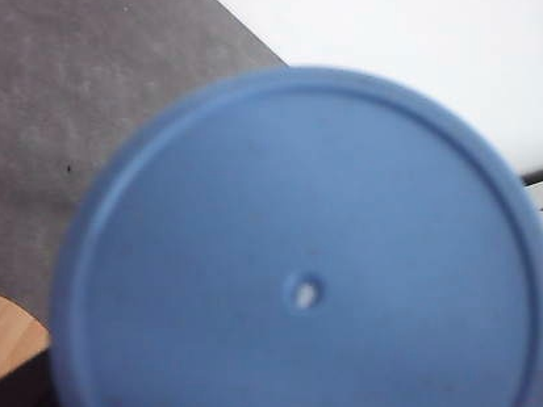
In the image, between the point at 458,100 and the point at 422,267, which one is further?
the point at 458,100

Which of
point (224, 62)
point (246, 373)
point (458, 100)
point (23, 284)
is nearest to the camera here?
point (246, 373)

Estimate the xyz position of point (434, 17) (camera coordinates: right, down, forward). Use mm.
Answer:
(220, -252, 785)

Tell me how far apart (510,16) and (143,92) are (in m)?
0.56

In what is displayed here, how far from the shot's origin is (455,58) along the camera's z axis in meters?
0.89

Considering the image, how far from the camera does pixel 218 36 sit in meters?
0.67

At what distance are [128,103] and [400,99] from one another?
42.9 cm

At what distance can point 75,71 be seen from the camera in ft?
1.43

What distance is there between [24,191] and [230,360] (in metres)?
0.33

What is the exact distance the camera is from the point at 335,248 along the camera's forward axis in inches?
2.79

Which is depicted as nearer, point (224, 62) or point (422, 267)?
point (422, 267)

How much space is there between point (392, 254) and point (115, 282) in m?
0.03

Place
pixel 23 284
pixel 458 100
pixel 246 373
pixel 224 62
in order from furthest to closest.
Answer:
pixel 458 100 → pixel 224 62 → pixel 23 284 → pixel 246 373

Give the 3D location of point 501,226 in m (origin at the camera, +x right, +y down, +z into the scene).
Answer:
(0.028, 0.003, 0.073)

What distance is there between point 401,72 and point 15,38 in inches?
24.83

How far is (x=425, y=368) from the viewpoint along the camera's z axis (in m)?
0.07

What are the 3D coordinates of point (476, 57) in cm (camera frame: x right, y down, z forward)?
(31.5, -22.5, 89.2)

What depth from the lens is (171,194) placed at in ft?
0.24

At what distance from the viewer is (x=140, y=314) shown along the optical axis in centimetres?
7.0

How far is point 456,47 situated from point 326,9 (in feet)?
0.78

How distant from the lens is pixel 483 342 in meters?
0.07

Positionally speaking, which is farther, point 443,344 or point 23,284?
point 23,284

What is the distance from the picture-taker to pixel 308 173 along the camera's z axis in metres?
0.07
